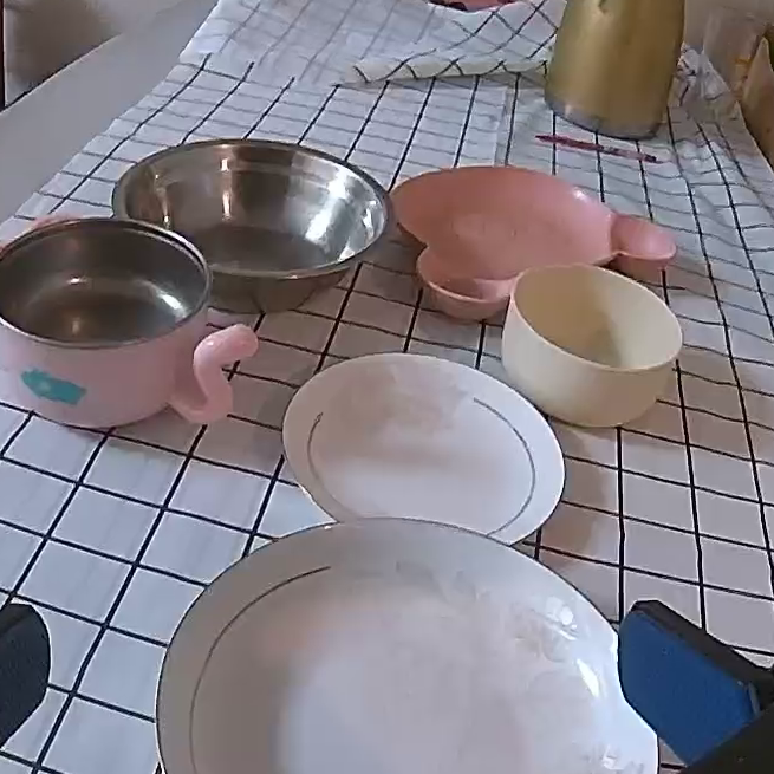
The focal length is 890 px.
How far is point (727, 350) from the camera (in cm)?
63.9
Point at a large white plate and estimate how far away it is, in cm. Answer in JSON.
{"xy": [405, 701], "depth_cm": 37.7}
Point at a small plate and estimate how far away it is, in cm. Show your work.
Pixel: (423, 447)
Edge pixels: (283, 423), (565, 464)
Apparent size = √((565 − 283)² + (464 − 423)²) = 285 px
Real size ≈ 16.2 cm
Distance from the camera = focal length × real size ÷ apparent size = 890 × 16.2 ÷ 285 = 50.6 cm
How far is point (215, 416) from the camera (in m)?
0.48
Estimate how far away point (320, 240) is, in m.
0.64
